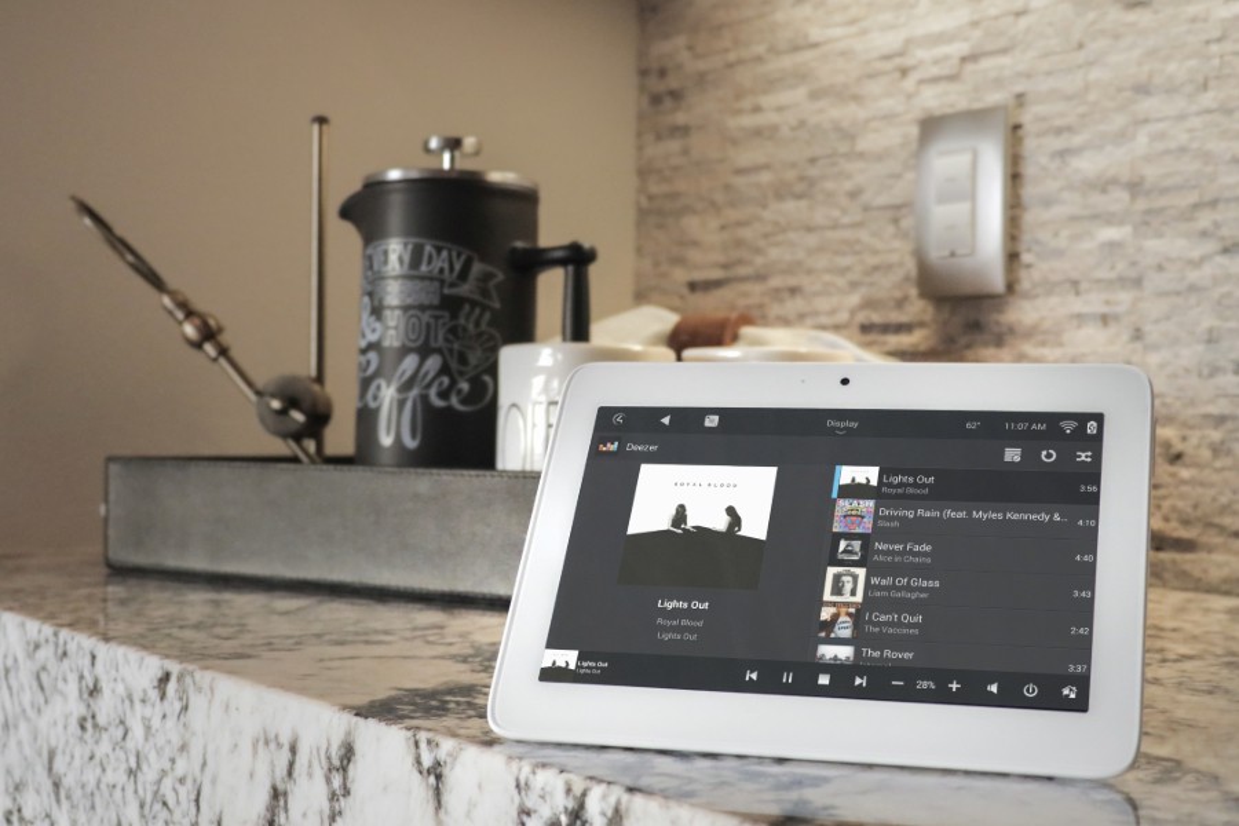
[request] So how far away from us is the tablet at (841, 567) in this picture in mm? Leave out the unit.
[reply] 652
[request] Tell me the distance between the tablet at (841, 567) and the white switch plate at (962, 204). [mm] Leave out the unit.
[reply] 919
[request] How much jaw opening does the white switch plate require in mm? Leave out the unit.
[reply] 68
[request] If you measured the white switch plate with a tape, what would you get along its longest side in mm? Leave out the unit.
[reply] 138
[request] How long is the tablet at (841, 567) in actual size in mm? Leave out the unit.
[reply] 199
